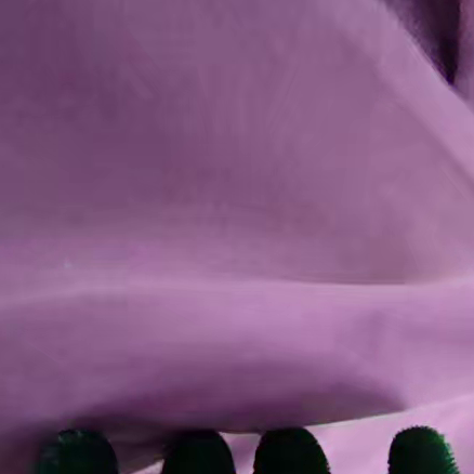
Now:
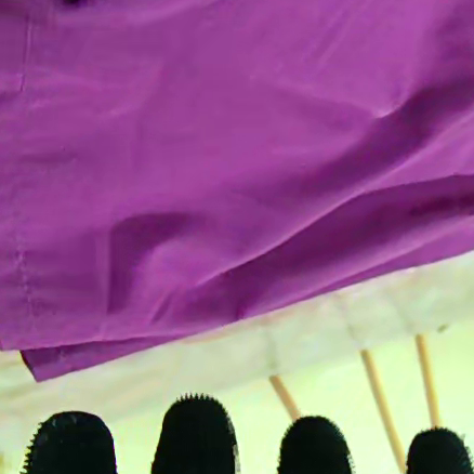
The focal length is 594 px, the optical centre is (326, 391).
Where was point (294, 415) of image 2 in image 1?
out of view
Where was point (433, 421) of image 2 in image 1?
out of view
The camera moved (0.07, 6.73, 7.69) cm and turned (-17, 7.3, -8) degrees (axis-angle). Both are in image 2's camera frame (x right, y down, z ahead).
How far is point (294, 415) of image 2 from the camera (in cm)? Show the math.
Same point in image 1: out of view, so can't triangulate
Estimated depth: about 57.3 cm
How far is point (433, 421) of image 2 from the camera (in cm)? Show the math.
Same point in image 1: out of view, so can't triangulate
Estimated depth: about 61.6 cm
